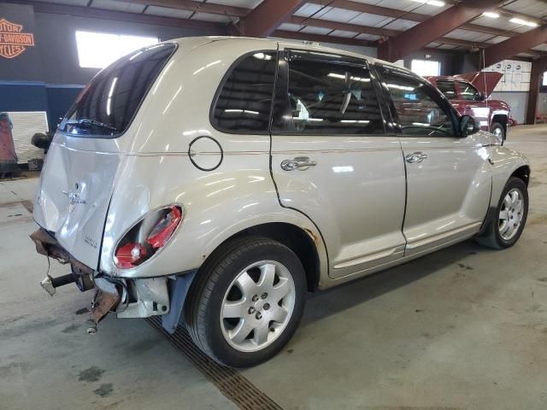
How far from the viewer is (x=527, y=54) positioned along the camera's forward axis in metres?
25.6

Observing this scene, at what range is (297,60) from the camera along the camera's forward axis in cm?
231

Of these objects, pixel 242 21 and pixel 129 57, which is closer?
pixel 129 57

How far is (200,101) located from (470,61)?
79.7ft

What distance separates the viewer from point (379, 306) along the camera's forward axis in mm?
2805

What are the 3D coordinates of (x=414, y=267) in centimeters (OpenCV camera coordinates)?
(118, 53, 347)

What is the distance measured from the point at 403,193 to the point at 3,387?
8.09 feet

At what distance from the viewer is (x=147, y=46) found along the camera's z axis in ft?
7.87

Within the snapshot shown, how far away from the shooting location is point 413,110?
2898 mm

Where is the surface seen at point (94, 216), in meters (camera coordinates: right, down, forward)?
(-0.82, 0.05, 1.89)

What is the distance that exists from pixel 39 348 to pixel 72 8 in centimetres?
1165

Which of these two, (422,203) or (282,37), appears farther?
(282,37)

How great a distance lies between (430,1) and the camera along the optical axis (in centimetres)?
1441

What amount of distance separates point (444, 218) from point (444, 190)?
0.77 feet

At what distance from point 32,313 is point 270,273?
1799 millimetres

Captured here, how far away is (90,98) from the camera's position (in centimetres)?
247

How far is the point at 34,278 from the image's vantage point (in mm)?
3387

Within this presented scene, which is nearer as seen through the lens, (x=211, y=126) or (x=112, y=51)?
(x=211, y=126)

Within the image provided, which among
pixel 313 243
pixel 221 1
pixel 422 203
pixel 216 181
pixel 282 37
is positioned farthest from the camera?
pixel 282 37

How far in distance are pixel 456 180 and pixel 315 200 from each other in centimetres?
145

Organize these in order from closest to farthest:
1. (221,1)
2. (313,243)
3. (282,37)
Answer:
1. (313,243)
2. (221,1)
3. (282,37)

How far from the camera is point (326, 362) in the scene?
218cm

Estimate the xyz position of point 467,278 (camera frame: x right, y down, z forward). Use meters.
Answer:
(1.52, 0.57, 3.24)
